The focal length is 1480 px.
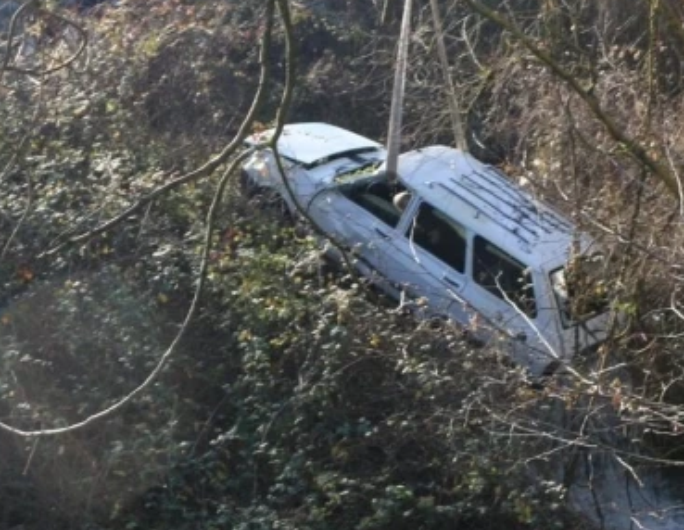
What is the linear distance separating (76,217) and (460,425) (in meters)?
3.10

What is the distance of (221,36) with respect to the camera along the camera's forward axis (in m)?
14.2

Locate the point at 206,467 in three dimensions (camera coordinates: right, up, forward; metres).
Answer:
(-0.81, -1.21, 8.91)

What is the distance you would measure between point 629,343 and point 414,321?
1.41 meters

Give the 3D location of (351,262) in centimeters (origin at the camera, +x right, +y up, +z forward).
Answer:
(4, 1, 658)

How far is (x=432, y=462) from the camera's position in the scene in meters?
8.81

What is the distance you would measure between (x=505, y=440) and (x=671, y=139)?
2.46m

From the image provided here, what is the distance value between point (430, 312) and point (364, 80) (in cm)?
571

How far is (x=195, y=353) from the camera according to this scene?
972 centimetres

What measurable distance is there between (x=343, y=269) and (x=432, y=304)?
38.7 inches

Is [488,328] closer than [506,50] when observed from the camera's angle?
Yes

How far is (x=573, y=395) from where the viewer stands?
9.10m

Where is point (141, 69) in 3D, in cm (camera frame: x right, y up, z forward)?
(-178, 174, 1312)

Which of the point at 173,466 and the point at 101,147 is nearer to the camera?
the point at 173,466

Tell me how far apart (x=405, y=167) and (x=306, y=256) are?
2.34m

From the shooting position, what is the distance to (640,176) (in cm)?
991

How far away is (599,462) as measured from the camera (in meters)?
9.97

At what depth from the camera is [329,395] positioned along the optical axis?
906cm

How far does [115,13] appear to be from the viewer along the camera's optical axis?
13.8 m

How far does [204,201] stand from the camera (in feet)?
35.1

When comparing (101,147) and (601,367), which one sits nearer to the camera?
(601,367)
